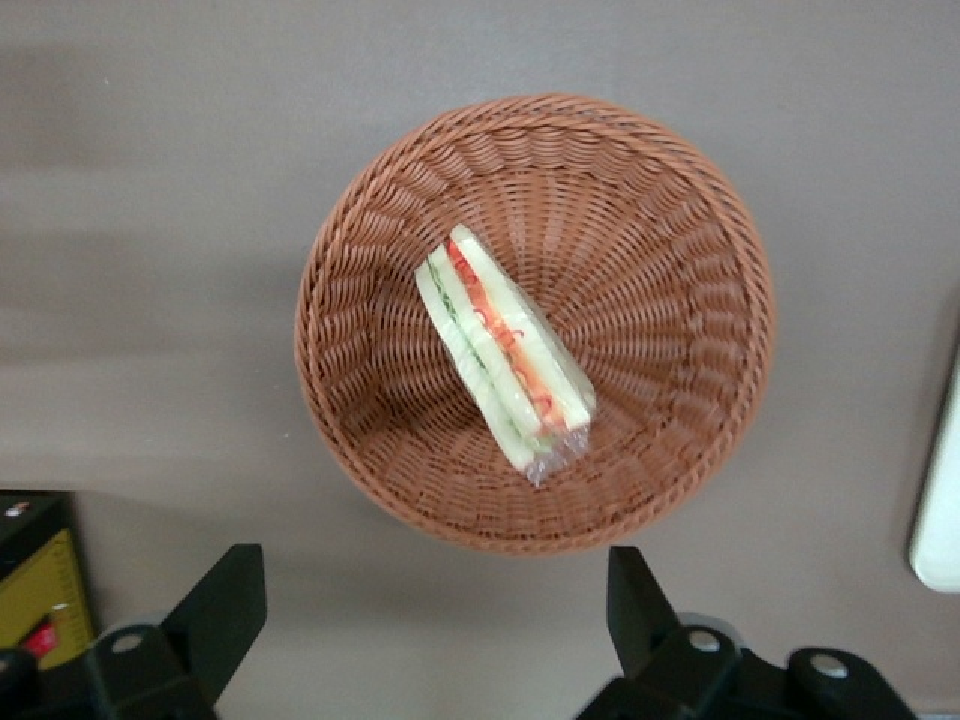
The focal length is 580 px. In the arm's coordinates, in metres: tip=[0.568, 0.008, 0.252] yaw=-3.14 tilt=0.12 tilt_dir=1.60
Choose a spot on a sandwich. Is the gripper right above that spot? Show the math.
Sandwich: at (501, 354)
Where the gripper would land: (459, 376)
Offset right in the image ~ 0.023 m
Offset up in the image ~ 0.014 m
Image right, in the arm's axes = (cos(yaw), sin(yaw)) = (cos(-3.14), sin(-3.14)) = (-1.000, -0.002)
Image up, in the arm's axes = (-sin(yaw), cos(yaw)) = (0.002, -1.000)
Move = offset right * image right + offset up * image up = 0.023 * (-1.000, -0.002) + 0.014 * (0.002, -1.000) = (-0.023, -0.014) m
Goal = tip + move = (0.568, 0.008) + (-0.023, -0.014) = (0.545, -0.006) m
Length of the move = sqrt((-0.023)**2 + (-0.014)**2) = 0.027 m
Lined up (within 0.02 m)? 0.027 >= 0.02, so no
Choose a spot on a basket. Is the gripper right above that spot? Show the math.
Basket: at (659, 300)
Where the gripper would land: (459, 376)
Offset right in the image ~ 0.132 m
Offset up in the image ~ 0.028 m
Image right, in the arm's axes = (cos(yaw), sin(yaw)) = (cos(-3.14), sin(-3.14)) = (-1.000, -0.002)
Image up, in the arm's axes = (-sin(yaw), cos(yaw)) = (0.002, -1.000)
Move = offset right * image right + offset up * image up = 0.132 * (-1.000, -0.002) + 0.028 * (0.002, -1.000) = (-0.132, -0.028) m
Goal = tip + move = (0.568, 0.008) + (-0.132, -0.028) = (0.436, -0.020) m
Length of the move = sqrt((-0.132)**2 + (-0.028)**2) = 0.135 m
Lined up (within 0.02 m)? 0.135 >= 0.02, so no
